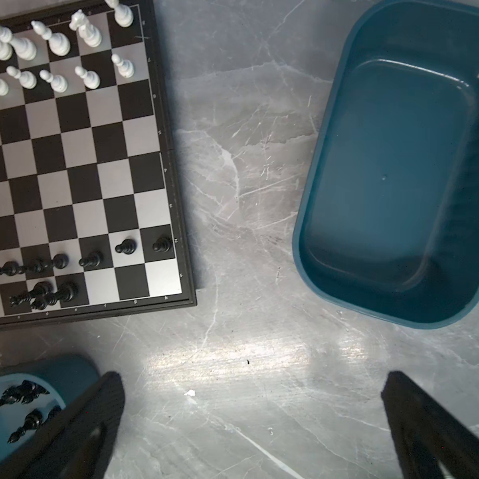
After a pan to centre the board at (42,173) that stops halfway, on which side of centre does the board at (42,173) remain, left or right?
Left

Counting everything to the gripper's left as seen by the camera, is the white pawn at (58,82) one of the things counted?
Yes

